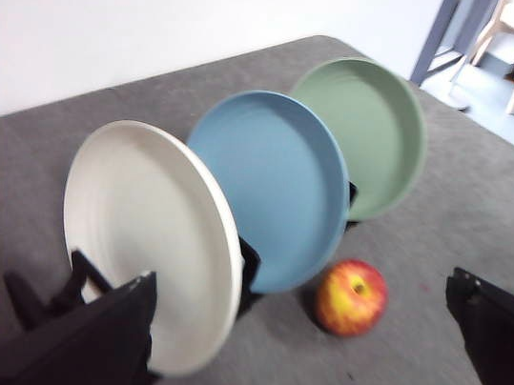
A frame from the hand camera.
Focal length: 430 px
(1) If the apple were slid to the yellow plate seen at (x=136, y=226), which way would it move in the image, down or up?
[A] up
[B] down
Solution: A
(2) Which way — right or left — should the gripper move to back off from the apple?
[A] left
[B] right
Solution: A
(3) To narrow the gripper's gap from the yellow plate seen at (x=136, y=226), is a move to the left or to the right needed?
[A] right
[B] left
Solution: B
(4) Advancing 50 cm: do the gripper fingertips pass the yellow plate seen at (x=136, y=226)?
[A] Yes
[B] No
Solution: A
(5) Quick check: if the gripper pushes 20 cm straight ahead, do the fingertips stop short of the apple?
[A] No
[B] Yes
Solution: B
